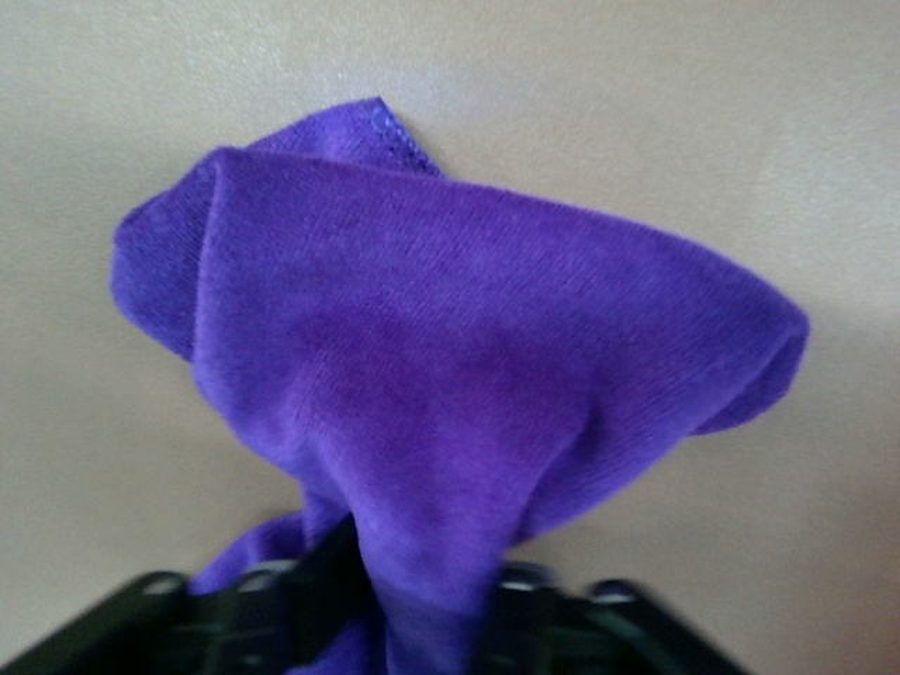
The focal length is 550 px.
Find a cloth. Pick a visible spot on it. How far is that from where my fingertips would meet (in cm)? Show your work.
Where the fingertips would meet: at (417, 537), depth ≈ 16.4 cm
Cloth: at (464, 381), depth ≈ 12.4 cm
Forward = object depth - fingertip depth = 12.4 - 16.4 = -4.0 cm
Right of the fingertips ≈ 1.3 cm
Down from the fingertips ≈ -5.0 cm
Distance = sqrt(forward^2 + right^2 + down^2) = sqrt((-4.0)^2 + 1.3^2 + (-5.0)^2) = 6.5 cm
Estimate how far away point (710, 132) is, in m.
0.130
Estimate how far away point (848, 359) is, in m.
0.143
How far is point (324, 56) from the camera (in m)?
0.130
